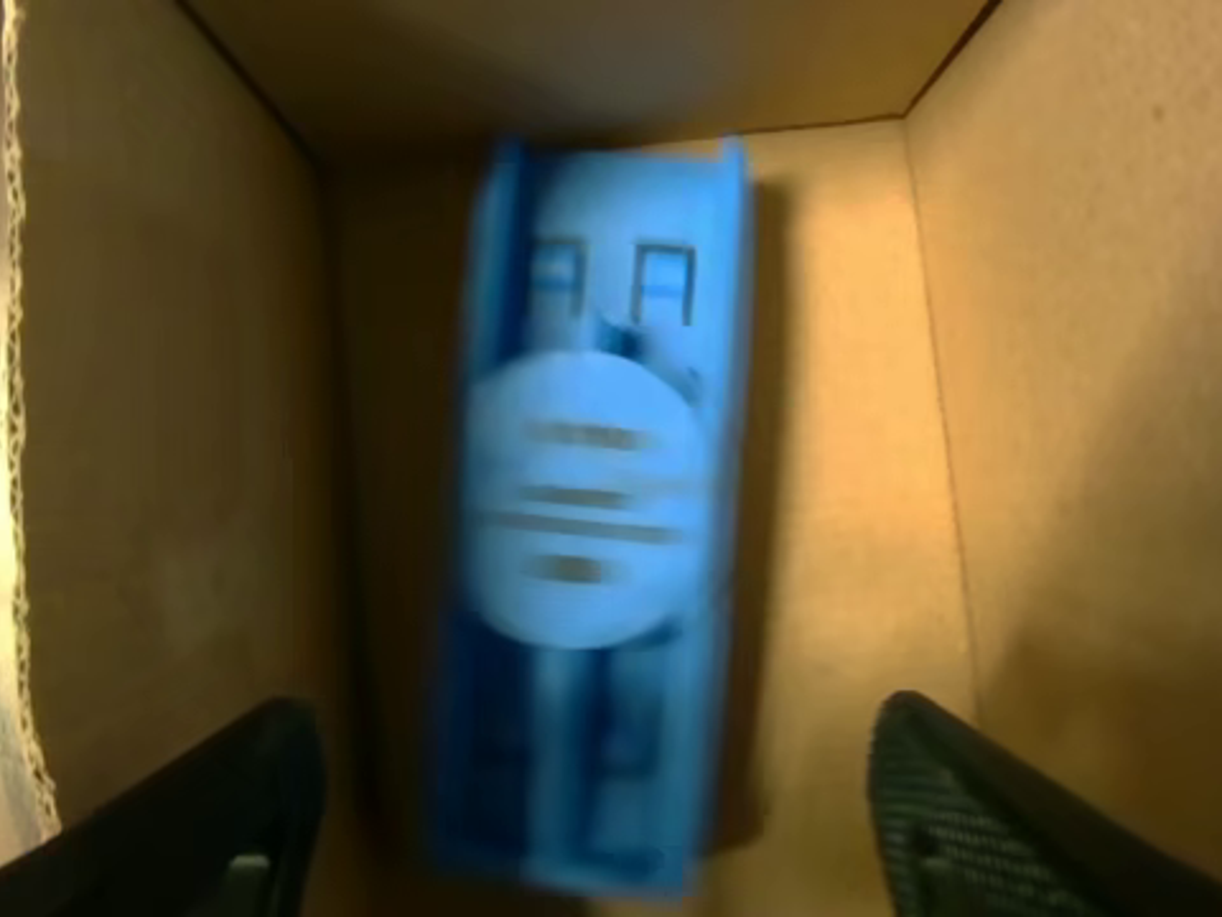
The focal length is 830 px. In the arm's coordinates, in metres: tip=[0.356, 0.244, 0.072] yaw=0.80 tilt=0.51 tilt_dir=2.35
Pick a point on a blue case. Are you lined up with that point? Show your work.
Blue case: pixel (581, 683)
Where the gripper would land: (590, 669)
Offset right in the picture: about -0.001 m
Offset up in the picture: about -0.003 m
Picture right, in the arm's axes = (cos(yaw), sin(yaw)) = (cos(0.80), sin(0.80)) = (0.697, 0.717)
Picture up, in the arm's axes = (-sin(yaw), cos(yaw)) = (-0.717, 0.697)
Move = offset right * picture right + offset up * picture up = -0.001 * (0.697, 0.717) + (-0.003) * (-0.717, 0.697) = (0.001, -0.003) m
Target = tip + move = (0.356, 0.244) + (0.001, -0.003) = (0.357, 0.241) m
Length of the move = sqrt(0.001^2 + (-0.003)^2) = 0.003 m
Lined up (within 0.02 m)? 0.003 < 0.02, so yes
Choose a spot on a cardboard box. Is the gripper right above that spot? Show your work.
Cardboard box: pixel (1078, 472)
Where the gripper would land: (590, 669)
Offset right in the picture: about 0.080 m
Offset up in the picture: about 0.036 m
Picture right, in the arm's axes = (cos(yaw), sin(yaw)) = (cos(0.80), sin(0.80)) = (0.697, 0.717)
Picture up, in the arm's axes = (-sin(yaw), cos(yaw)) = (-0.717, 0.697)
Move = offset right * picture right + offset up * picture up = 0.080 * (0.697, 0.717) + 0.036 * (-0.717, 0.697) = (0.030, 0.082) m
Target = tip + move = (0.356, 0.244) + (0.030, 0.082) = (0.386, 0.326) m
Length of the move = sqrt(0.030^2 + 0.082^2) = 0.087 m
Lined up (within 0.02 m)? 0.087 >= 0.02, so no
